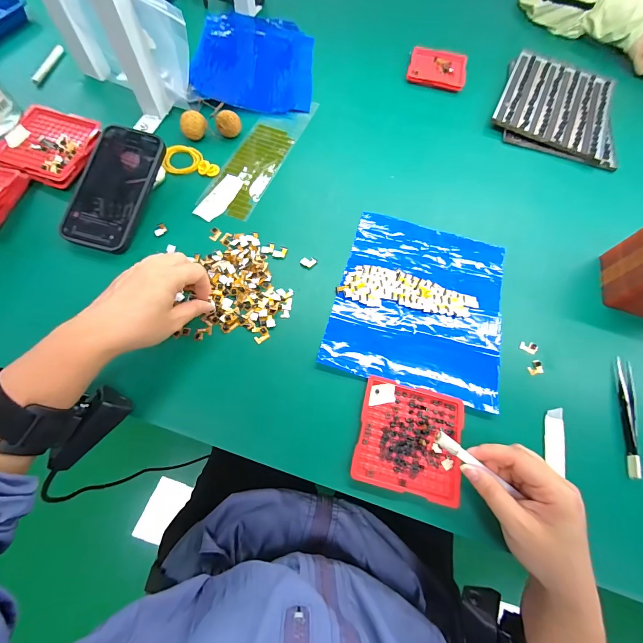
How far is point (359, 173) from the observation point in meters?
0.478

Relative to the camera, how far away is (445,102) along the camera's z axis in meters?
0.545

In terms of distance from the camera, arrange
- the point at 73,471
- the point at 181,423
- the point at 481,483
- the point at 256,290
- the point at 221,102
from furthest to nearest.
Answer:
the point at 73,471 → the point at 221,102 → the point at 256,290 → the point at 181,423 → the point at 481,483

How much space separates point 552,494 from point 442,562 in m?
0.321

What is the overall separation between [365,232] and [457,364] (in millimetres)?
204

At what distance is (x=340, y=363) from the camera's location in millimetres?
341

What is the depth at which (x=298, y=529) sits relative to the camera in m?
0.333

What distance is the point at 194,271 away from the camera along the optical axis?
0.308 m

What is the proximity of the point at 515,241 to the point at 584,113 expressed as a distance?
330 mm

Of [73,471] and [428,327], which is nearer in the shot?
[428,327]

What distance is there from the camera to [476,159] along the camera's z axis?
49.6cm

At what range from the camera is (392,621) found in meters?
0.261

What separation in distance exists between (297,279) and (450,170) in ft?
0.983

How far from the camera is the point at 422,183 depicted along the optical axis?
47.1 centimetres

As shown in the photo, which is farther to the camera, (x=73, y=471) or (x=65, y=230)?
(x=73, y=471)

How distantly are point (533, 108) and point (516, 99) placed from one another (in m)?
0.033

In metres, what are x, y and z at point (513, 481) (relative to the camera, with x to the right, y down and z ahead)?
(0.170, 0.142, 0.285)

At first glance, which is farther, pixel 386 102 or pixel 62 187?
pixel 386 102

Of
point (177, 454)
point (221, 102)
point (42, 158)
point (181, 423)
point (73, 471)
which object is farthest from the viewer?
point (177, 454)

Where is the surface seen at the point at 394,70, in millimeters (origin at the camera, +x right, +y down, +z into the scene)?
(132, -457, 585)

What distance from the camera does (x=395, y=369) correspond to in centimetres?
34.7

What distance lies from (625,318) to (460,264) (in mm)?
215

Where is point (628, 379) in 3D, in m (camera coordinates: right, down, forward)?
(0.341, 0.064, 0.357)
